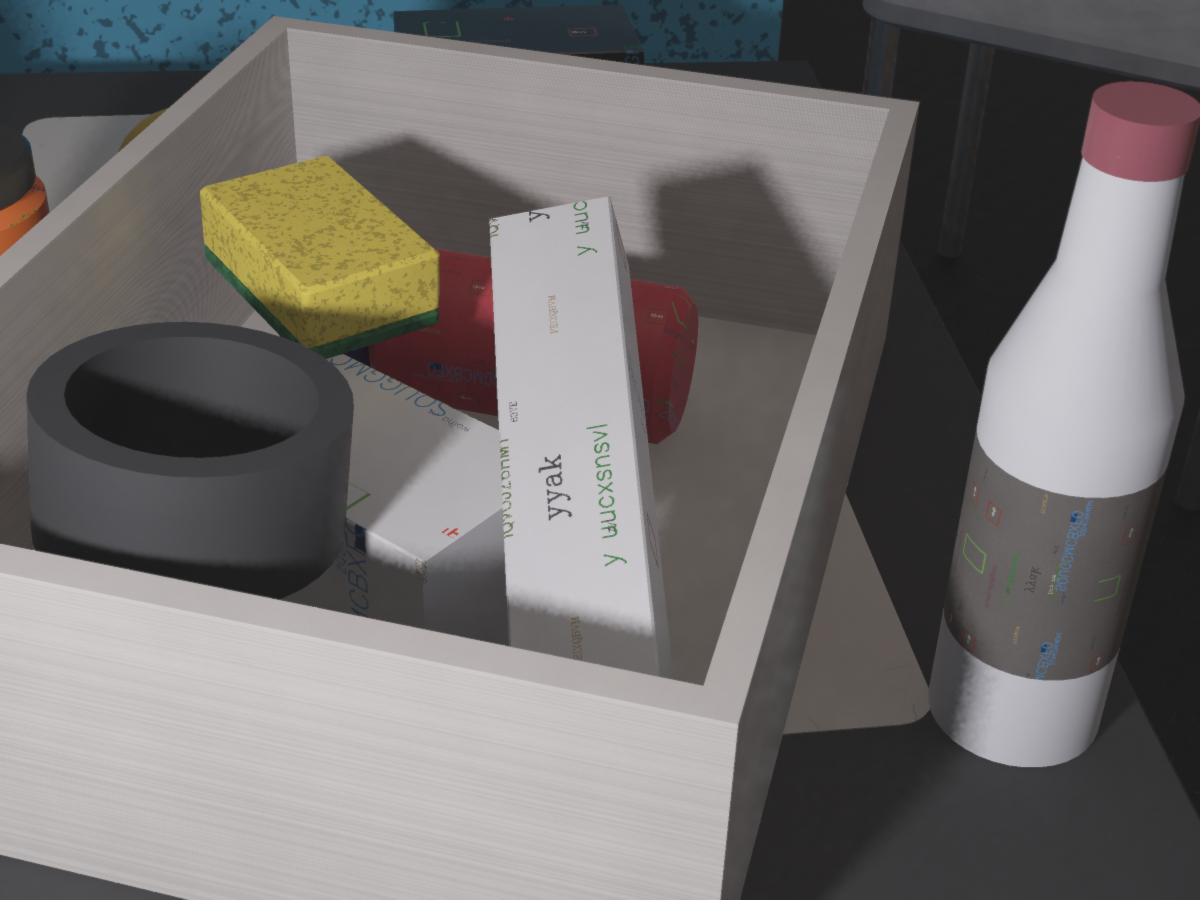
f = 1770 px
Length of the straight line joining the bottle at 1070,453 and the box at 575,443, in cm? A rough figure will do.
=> Around 15 cm.
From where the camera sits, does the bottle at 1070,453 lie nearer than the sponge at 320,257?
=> Yes.
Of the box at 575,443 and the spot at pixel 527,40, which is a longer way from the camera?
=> The spot at pixel 527,40.
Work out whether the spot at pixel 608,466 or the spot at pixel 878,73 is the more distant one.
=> The spot at pixel 878,73.
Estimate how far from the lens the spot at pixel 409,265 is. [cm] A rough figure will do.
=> Around 66 cm.
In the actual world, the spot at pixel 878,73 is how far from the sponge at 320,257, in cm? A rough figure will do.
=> Around 114 cm.
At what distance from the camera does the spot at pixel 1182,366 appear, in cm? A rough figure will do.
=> Around 200 cm.
